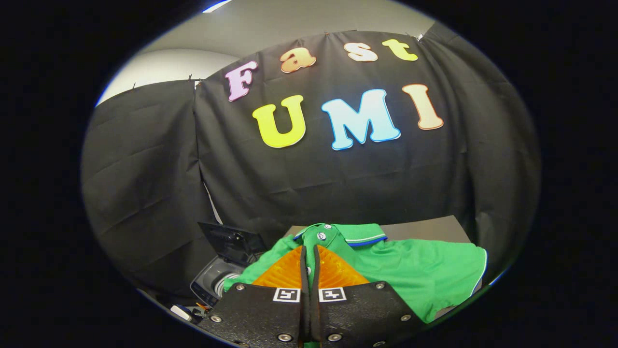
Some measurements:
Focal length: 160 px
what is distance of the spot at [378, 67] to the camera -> 58.2 cm, roughly.
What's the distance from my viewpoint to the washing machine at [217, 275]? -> 46.8 cm or so.
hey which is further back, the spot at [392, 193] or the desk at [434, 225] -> The spot at [392, 193], it's more distant.
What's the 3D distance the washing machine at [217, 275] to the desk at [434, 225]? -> Somewhere around 78.9 cm.
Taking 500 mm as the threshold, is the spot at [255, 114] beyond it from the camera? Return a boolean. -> True
